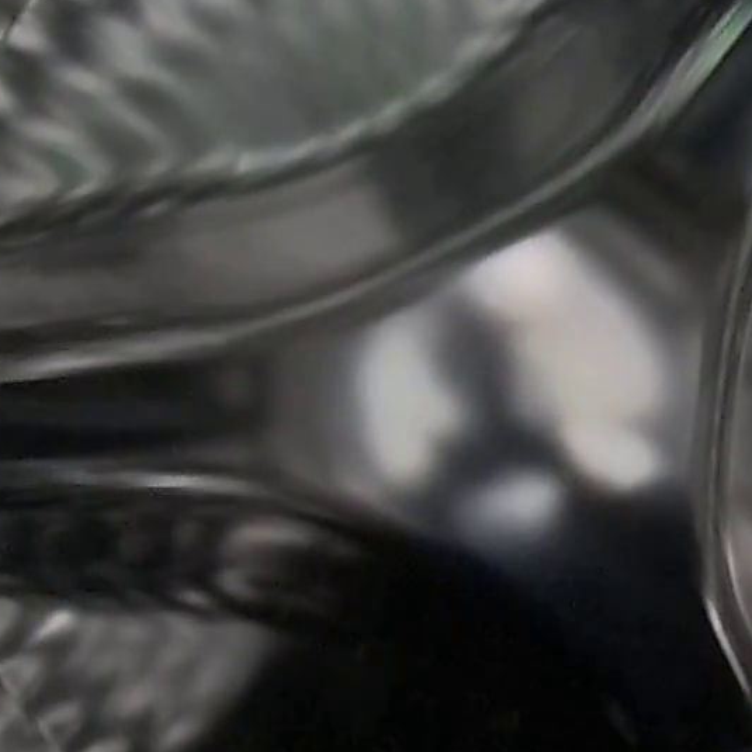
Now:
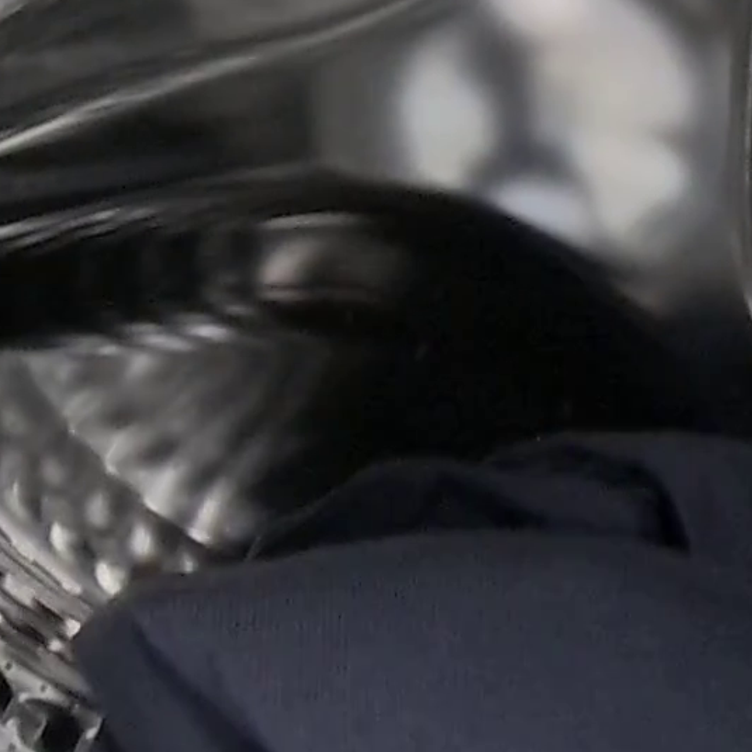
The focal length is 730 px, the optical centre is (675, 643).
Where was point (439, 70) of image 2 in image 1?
[411, 353]
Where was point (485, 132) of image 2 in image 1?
[454, 418]
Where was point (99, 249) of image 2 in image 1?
[51, 500]
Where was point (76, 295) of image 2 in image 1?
[22, 540]
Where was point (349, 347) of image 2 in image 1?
[293, 634]
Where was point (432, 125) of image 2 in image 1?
[398, 411]
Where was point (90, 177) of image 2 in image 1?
[39, 417]
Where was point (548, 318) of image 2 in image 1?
[509, 620]
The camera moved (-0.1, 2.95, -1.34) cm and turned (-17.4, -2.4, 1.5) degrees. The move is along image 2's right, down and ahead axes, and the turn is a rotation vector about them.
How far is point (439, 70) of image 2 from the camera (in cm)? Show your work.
In image 1: (411, 353)
Lens distortion: too large to triangulate
Estimated depth ≈ 14.3 cm
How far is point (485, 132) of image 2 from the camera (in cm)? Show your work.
In image 1: (454, 418)
Lens distortion: too large to triangulate
Estimated depth ≈ 15.5 cm
